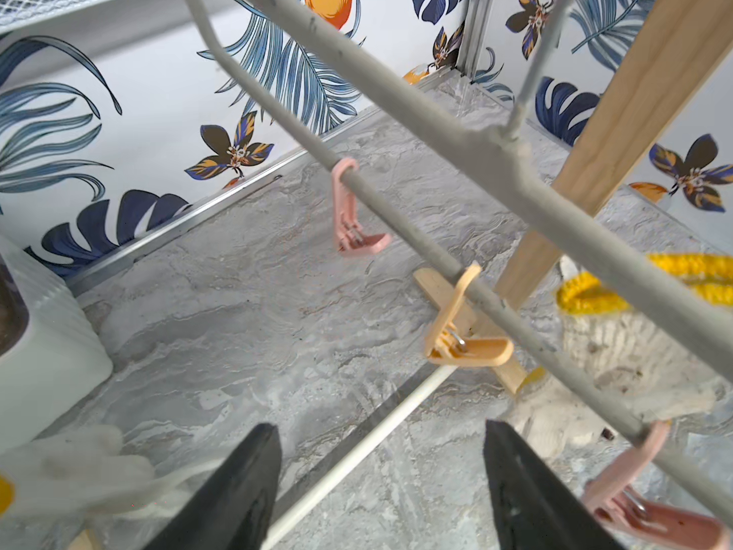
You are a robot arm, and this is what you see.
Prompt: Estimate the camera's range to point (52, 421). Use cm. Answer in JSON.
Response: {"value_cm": 38.9}

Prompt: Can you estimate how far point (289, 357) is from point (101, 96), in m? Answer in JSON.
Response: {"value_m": 0.338}

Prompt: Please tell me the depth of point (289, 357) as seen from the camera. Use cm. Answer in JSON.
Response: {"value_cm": 41.7}

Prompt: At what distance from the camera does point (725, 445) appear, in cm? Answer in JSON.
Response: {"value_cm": 36.1}

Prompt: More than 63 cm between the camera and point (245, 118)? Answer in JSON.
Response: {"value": false}

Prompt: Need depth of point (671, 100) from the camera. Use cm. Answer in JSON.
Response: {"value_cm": 11.7}

